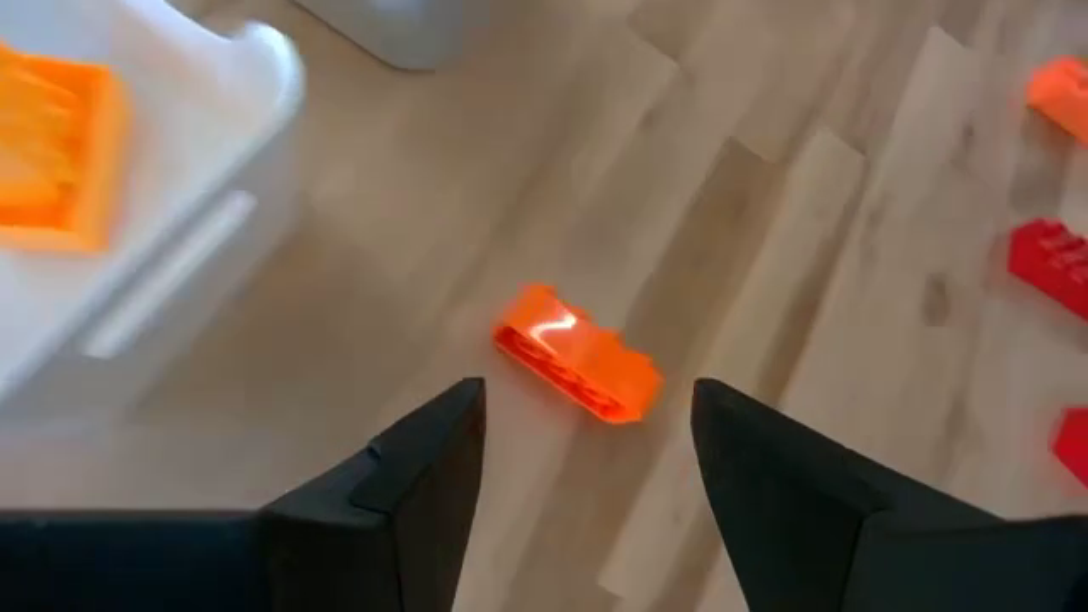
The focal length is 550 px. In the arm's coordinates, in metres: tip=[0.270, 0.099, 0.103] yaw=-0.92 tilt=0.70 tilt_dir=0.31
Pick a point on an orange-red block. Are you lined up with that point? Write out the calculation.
Orange-red block: at (578, 357)
Going straight down, the gripper lands at: (493, 446)
Gap right in the picture ~ 0.026 m
Gap up in the picture ~ 0.031 m
Picture right, in the arm's axes = (cos(yaw), sin(yaw)) = (cos(-0.92), sin(-0.92)) = (0.606, -0.796)
Picture up, in the arm's axes = (-sin(yaw), cos(yaw)) = (0.796, 0.606)
Move = gap right * picture right + gap up * picture up = 0.026 * (0.606, -0.796) + 0.031 * (0.796, 0.606) = (0.040, -0.002) m
Target = tip + move = (0.270, 0.099) + (0.040, -0.002) = (0.310, 0.097) m
Distance to move = sqrt(0.040**2 + (-0.002)**2) = 0.040 m
Lined up (within 0.02 m)? 0.040 >= 0.02, so no
